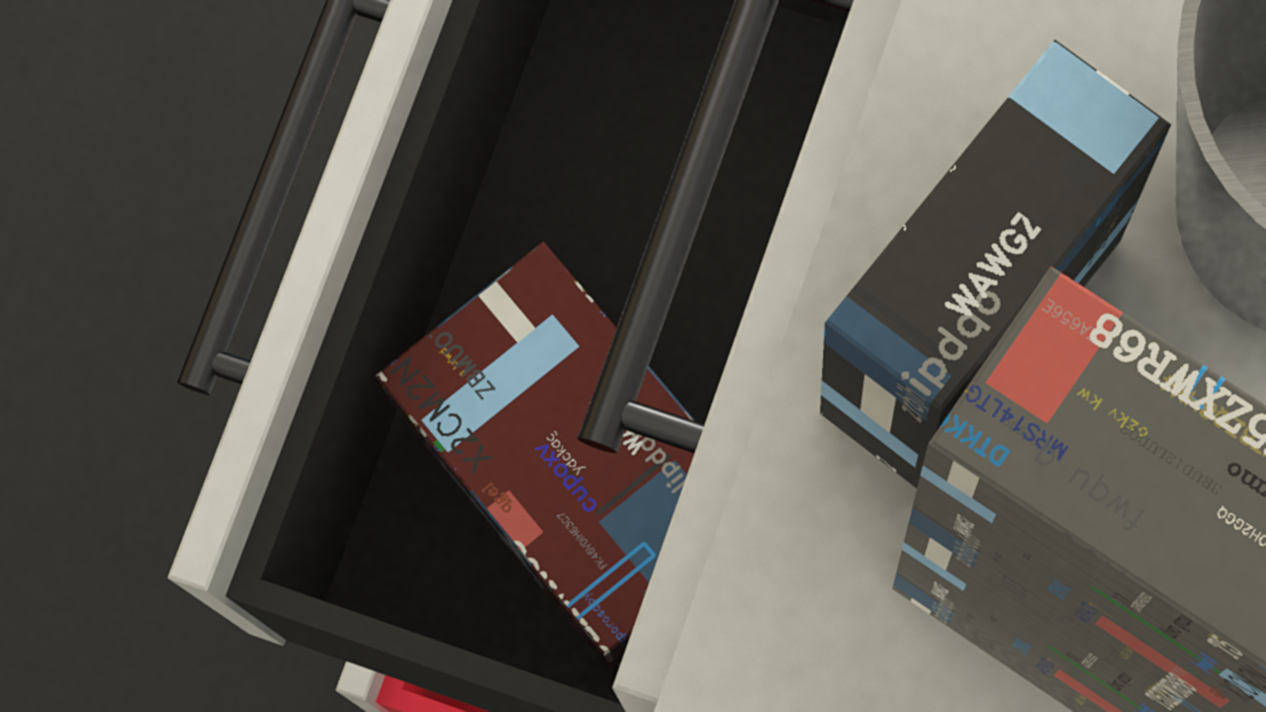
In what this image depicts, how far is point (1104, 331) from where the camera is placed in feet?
1.545

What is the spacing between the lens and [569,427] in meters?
0.865

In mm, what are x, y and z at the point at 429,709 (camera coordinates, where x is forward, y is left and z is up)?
(1108, 79, -137)

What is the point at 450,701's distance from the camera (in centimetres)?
121.0

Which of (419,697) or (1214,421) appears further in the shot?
(419,697)

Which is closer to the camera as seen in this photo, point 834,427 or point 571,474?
point 834,427

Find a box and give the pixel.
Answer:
[985, 253]

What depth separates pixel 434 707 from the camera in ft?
3.635

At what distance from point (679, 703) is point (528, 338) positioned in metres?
0.258

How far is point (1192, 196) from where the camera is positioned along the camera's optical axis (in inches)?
23.22

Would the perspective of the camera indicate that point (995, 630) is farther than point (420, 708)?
No

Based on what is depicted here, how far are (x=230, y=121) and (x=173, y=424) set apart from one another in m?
0.141

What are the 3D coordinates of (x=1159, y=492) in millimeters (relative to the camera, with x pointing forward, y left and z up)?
(464, -86, -22)

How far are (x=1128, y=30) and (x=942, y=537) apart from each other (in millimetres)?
174

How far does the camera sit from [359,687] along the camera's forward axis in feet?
3.566

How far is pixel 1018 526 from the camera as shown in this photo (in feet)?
1.584

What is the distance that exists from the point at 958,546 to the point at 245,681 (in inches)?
29.23

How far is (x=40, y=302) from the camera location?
1276 millimetres
